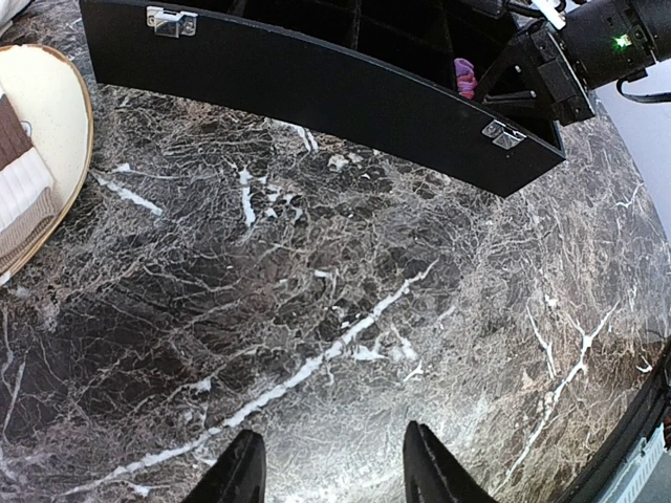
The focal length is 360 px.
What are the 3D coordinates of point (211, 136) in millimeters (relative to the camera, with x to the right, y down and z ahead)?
(-77, -77, 223)

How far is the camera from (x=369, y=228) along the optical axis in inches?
9.39

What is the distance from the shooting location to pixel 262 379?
18.7cm

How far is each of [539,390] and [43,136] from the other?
0.41m

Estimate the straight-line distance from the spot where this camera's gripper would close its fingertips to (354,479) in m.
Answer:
0.12

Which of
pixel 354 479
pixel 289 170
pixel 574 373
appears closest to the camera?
pixel 354 479

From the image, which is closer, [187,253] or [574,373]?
[187,253]

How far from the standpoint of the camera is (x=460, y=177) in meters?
0.28

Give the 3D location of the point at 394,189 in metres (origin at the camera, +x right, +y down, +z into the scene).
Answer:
(0.049, -0.046, 0.256)

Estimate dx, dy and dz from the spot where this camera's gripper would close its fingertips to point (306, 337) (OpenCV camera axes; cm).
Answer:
(-1.4, -0.3, 11.2)

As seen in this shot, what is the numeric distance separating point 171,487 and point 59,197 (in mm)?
169

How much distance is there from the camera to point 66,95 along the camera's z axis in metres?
0.17

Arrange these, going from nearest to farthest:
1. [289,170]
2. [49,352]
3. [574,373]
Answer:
[49,352], [289,170], [574,373]

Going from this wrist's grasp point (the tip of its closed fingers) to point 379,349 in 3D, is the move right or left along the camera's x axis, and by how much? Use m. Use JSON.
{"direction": "right", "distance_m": 0.030}

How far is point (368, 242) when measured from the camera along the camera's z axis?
235mm

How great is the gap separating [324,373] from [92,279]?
0.14 m

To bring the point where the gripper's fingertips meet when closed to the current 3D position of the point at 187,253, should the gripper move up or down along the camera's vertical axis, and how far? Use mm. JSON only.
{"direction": "up", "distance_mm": 52}

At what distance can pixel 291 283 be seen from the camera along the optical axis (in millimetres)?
210

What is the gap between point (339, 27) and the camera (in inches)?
9.44

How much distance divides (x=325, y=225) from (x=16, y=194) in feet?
0.64

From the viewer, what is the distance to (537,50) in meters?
0.17

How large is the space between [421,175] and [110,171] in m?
0.22

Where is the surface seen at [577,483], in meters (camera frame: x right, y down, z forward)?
(0.233, 0.215, 0.230)

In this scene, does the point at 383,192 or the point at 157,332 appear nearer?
the point at 157,332

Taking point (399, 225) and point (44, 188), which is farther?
point (399, 225)

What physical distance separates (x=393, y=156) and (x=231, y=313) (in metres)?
0.17

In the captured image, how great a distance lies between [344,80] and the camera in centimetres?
20.0
